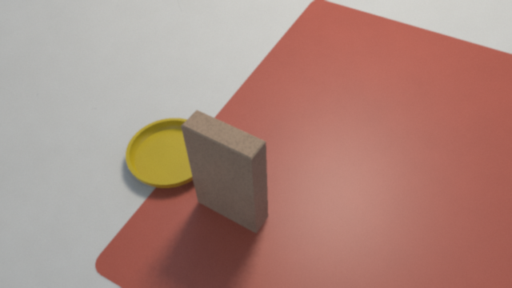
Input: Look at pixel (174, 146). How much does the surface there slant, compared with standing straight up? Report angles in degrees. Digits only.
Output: 90
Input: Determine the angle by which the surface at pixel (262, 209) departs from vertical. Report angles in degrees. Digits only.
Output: 0
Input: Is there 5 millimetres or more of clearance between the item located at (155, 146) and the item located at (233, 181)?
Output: yes
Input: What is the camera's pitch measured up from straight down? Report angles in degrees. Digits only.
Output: 40
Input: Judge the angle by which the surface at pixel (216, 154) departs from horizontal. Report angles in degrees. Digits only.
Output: 90
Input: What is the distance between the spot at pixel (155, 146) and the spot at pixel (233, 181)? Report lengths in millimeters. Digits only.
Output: 106
